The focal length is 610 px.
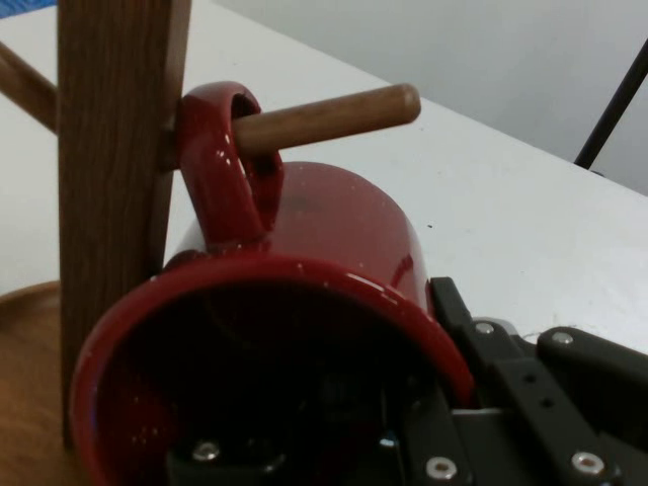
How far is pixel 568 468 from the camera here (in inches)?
3.59

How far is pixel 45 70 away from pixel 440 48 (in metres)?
0.630

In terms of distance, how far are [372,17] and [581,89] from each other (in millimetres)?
322

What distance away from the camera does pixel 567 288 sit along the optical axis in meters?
0.403

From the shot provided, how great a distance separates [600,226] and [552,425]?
41.9 cm

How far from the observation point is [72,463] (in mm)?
214

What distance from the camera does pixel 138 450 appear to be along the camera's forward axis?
0.509 ft

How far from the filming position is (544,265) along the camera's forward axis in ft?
1.363

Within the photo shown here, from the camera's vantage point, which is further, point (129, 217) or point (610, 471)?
point (129, 217)

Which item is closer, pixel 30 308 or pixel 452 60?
pixel 30 308

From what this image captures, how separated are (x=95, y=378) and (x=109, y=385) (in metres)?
0.014

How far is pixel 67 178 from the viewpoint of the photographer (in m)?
0.146

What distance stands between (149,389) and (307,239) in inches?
2.62

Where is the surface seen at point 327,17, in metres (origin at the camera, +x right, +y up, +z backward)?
(0.004, 0.349, -0.956)

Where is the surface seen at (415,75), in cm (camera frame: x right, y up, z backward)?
(14.1, 25.9, -95.3)

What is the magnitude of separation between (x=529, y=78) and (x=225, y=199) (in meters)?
0.855

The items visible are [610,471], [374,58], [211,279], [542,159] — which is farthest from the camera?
[374,58]

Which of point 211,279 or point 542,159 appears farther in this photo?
point 542,159

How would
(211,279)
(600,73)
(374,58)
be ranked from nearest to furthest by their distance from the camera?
(211,279) → (600,73) → (374,58)

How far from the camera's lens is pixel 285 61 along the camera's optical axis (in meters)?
0.560

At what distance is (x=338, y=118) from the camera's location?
5.38 inches

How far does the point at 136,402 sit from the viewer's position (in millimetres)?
159

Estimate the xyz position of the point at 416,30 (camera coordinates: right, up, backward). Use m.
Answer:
(0.137, 0.314, -0.915)
